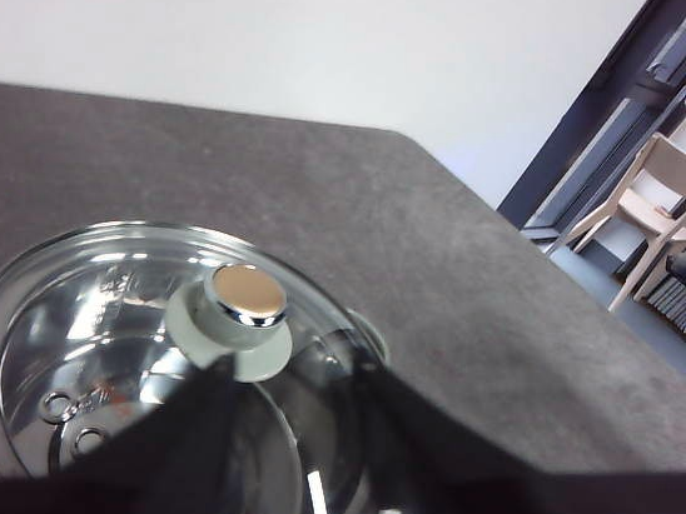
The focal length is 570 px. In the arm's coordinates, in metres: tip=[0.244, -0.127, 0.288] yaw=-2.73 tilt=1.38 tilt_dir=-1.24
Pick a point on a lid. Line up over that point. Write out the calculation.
Lid: pixel (98, 322)
Where the gripper would land: below the image
Offset right in the image ≈ -0.064 m
Offset up in the image ≈ 0.181 m
Image right, in the arm's axes = (cos(yaw), sin(yaw)) = (cos(-2.73), sin(-2.73)) = (-0.916, -0.400)
Image up, in the arm's axes = (-sin(yaw), cos(yaw)) = (0.400, -0.916)
Move = offset right · image right + offset up · image up = -0.064 · (-0.916, -0.400) + 0.181 · (0.400, -0.916) = (0.131, -0.140) m
Target = tip + move = (0.244, -0.127) + (0.131, -0.140) = (0.375, -0.267) m
Length of the move = √(0.131² + (-0.140)²) = 0.192 m
Lined up already (within 0.02 m)? 0.192 ≥ 0.02, so no
